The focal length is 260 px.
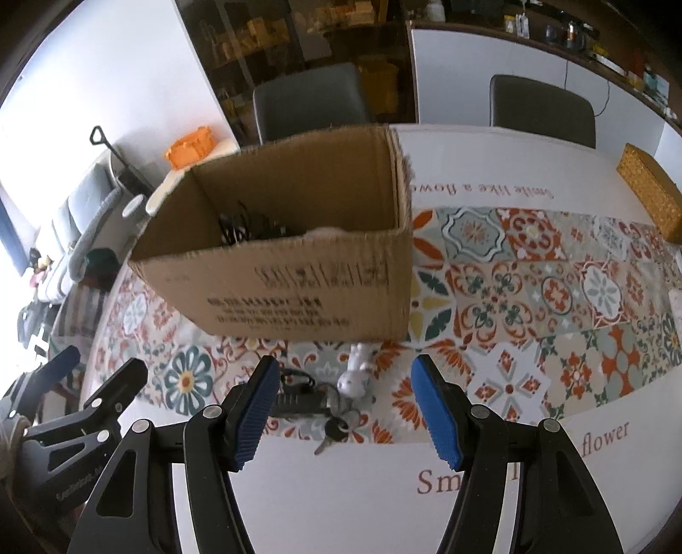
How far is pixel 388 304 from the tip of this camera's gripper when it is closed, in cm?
6.9

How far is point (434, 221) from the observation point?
328 mm

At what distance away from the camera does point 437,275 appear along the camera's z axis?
286mm

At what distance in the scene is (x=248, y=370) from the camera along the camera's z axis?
0.884 ft

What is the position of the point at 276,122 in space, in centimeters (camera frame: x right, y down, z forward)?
(-23.1, -58.1, 73.2)

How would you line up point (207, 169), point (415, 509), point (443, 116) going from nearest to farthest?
point (415, 509)
point (207, 169)
point (443, 116)

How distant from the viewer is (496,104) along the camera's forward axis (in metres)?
0.416

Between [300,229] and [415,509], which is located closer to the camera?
[415,509]

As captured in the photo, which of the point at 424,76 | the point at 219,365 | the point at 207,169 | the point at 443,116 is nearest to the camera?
the point at 207,169

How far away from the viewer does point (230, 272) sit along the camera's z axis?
16.5cm

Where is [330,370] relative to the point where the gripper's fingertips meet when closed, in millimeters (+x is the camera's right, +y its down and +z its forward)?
(-15, 40, 126)

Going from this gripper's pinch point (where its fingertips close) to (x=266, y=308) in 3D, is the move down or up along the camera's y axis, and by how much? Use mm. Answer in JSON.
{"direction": "up", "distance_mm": 24}

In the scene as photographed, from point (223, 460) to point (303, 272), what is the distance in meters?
0.117

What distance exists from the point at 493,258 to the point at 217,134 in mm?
1690

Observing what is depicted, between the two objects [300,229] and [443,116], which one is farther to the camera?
[443,116]

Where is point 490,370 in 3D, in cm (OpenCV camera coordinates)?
(14.2, 7.6, 22.1)

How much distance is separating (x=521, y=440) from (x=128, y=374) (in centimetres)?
18.4

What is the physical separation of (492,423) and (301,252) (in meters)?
0.121

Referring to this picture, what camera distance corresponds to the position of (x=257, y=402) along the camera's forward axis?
85 millimetres

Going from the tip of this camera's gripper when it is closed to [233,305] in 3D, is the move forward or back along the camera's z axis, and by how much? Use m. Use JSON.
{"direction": "forward", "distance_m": 0.078}

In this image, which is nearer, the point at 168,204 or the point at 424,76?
the point at 168,204

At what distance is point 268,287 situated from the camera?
17.7 cm

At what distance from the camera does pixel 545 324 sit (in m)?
0.229

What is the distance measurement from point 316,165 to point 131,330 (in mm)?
402

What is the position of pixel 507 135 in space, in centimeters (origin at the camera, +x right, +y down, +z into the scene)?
(36.7, -35.6, 42.9)

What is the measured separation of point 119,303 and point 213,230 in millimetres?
315

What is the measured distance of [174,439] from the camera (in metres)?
0.063
